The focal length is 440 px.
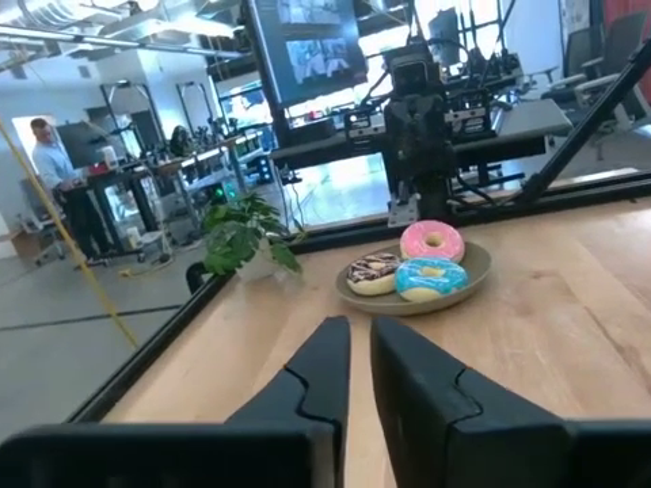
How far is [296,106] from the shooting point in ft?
4.126

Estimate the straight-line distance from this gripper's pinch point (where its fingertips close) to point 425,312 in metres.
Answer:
0.402

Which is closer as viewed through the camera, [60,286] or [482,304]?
[482,304]

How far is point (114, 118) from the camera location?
442.5 cm

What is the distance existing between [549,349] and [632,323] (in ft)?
0.262

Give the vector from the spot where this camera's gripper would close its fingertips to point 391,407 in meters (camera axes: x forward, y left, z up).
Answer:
(-0.025, -0.005, -0.011)

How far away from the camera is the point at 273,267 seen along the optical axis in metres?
0.715

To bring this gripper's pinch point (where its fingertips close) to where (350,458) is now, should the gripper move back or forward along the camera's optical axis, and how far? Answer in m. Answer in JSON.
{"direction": "forward", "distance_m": 0.212}

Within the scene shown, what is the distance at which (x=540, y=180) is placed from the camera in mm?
705

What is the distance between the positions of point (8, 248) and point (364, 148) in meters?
5.622

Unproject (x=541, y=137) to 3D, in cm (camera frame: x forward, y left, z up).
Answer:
(108.9, -53.0, 26.1)

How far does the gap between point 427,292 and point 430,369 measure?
17.22 inches

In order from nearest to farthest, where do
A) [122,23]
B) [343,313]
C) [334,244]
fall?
1. [343,313]
2. [334,244]
3. [122,23]

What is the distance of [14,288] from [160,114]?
2346 millimetres

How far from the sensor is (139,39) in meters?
4.610

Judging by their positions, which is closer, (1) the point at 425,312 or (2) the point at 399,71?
(1) the point at 425,312

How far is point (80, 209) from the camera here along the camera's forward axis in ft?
13.180

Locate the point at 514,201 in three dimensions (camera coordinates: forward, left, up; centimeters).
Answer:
(71.7, -30.6, 6.9)

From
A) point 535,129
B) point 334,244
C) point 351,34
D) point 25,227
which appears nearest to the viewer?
point 334,244

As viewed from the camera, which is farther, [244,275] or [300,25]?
[300,25]

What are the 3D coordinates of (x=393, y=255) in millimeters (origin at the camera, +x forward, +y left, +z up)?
(605, -93, -16)

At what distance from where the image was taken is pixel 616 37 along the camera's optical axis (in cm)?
330.1

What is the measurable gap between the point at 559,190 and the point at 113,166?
4105mm

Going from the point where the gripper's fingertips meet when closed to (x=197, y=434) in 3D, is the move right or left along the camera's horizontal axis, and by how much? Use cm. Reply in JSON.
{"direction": "left", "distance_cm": 1.7}

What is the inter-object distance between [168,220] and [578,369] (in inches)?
167.52

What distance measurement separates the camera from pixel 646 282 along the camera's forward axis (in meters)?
0.449

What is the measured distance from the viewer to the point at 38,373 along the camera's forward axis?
7.734 ft
